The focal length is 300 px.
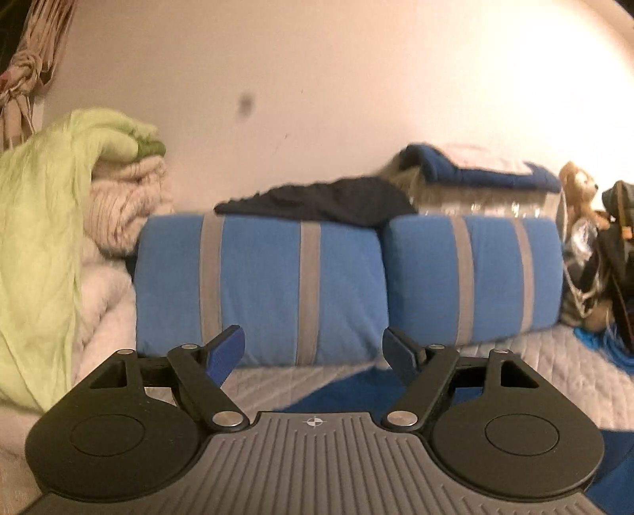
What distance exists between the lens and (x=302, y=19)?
0.731 m

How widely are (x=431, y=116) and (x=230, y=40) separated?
726 millimetres

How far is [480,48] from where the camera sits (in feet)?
2.497

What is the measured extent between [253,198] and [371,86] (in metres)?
0.534

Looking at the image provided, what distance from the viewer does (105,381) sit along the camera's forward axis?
2.76 inches

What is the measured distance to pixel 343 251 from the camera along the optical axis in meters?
0.601

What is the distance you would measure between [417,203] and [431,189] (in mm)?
52

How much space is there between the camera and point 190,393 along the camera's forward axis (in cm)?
6.8

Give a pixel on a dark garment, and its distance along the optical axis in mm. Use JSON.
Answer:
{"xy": [317, 200], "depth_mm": 636}

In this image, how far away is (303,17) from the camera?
72.8 centimetres

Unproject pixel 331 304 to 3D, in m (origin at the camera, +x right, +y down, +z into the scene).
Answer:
(0.033, 0.080, 0.575)

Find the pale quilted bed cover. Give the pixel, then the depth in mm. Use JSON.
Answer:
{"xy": [534, 356], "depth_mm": 518}

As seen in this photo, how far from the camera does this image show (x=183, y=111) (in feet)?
2.599

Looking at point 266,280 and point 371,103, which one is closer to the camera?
point 266,280

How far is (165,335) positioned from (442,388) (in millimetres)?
553

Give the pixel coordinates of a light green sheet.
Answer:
[40, 237]

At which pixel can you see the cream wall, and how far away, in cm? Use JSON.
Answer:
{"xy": [317, 79], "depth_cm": 79.2}

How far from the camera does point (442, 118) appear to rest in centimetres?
83.3

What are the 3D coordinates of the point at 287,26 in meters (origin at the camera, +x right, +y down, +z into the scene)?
(-0.088, -0.794, 0.736)

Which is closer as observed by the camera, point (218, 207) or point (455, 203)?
point (218, 207)

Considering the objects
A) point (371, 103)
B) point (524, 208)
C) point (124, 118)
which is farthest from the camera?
point (371, 103)

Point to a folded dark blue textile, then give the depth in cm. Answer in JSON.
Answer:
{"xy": [475, 174], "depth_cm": 63.2}
